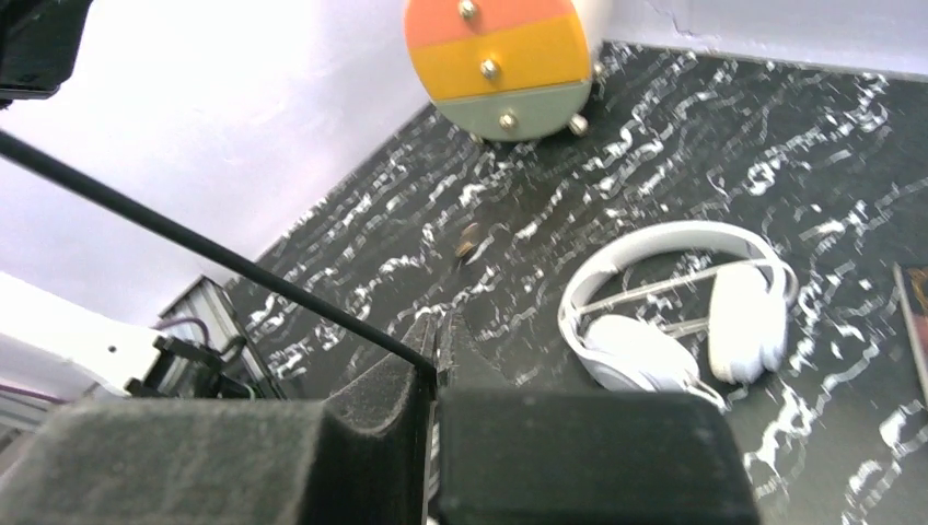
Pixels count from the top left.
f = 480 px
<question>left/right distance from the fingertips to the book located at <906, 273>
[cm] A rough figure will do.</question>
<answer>It's 37 centimetres right.</answer>
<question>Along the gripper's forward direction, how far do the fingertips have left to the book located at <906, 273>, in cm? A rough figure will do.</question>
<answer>Roughly 15 centimetres.</answer>
